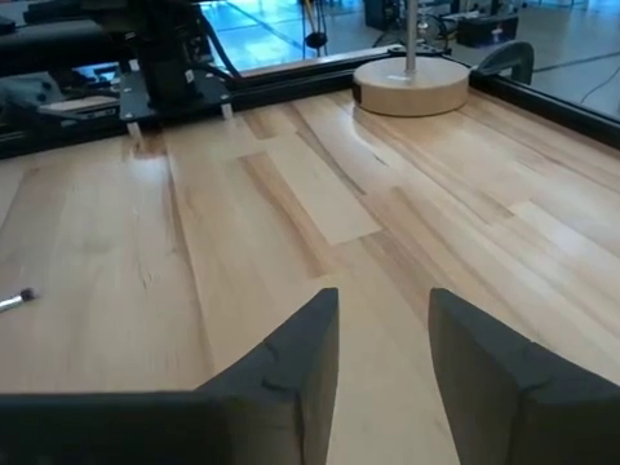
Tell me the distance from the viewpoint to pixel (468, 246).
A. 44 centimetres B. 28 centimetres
B.

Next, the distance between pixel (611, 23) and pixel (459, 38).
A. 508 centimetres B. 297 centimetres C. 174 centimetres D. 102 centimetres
C.

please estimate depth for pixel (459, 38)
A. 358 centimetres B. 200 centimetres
A.

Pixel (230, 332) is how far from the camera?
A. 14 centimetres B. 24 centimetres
B.

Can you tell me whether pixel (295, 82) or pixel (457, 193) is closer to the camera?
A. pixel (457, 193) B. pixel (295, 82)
A.

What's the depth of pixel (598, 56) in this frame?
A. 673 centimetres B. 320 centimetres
B.

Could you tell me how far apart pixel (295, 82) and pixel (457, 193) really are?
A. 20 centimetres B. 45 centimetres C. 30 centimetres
C.

